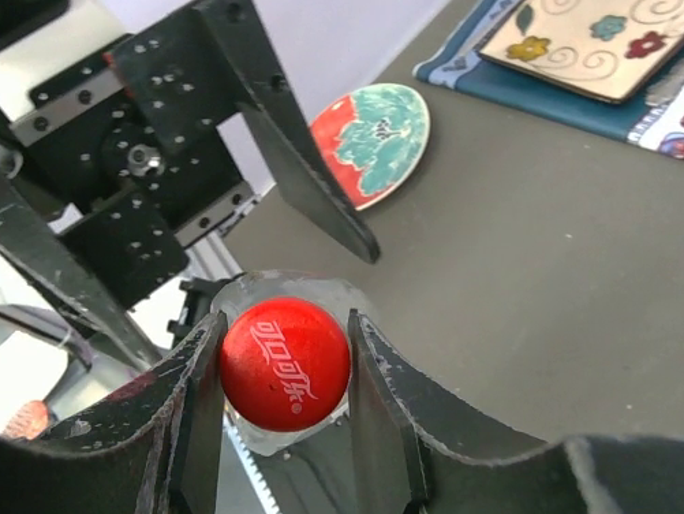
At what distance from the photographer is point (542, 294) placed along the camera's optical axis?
1.714 feet

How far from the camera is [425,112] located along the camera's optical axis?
684mm

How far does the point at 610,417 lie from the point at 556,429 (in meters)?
0.043

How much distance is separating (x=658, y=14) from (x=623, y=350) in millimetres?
376

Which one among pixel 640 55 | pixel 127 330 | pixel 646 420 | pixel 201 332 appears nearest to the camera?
pixel 201 332

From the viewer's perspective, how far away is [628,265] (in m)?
0.495

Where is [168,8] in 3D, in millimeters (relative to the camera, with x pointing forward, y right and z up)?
(674, -225, 322)

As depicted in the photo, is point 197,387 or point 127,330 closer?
point 197,387

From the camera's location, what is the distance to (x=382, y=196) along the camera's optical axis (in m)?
0.655

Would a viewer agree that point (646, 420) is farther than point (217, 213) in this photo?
Yes

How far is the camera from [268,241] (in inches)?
30.04

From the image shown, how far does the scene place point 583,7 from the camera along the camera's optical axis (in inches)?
25.62

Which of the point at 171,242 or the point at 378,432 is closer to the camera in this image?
the point at 378,432

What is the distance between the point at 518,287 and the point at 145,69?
16.88 inches

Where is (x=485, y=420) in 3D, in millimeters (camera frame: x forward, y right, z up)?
(83, 22, -25)

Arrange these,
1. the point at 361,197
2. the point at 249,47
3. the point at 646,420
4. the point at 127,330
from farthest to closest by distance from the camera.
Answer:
1. the point at 361,197
2. the point at 646,420
3. the point at 249,47
4. the point at 127,330

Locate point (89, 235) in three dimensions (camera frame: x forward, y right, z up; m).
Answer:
(0.221, -0.108, 0.009)

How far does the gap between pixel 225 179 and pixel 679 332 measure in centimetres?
39.3

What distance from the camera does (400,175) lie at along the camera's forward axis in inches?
25.97

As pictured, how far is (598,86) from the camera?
0.579 m

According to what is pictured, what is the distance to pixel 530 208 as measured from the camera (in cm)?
57.3

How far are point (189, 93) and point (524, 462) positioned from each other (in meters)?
0.212

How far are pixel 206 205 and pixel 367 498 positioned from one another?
184mm
